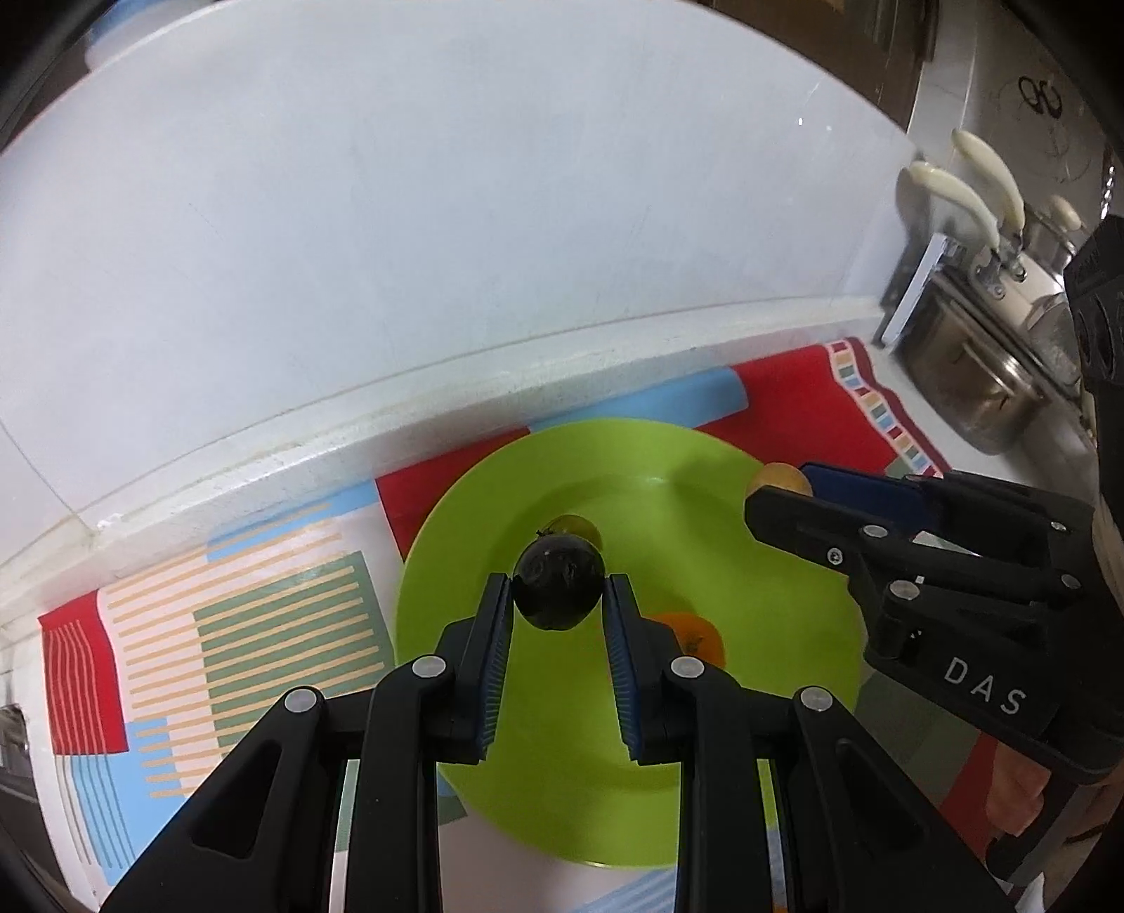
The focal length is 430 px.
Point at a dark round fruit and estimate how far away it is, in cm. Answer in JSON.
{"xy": [560, 588], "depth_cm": 10.9}
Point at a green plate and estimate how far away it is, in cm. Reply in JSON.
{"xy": [786, 583], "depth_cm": 19.0}
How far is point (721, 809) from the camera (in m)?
0.043
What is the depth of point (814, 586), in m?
0.185
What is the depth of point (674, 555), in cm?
20.2
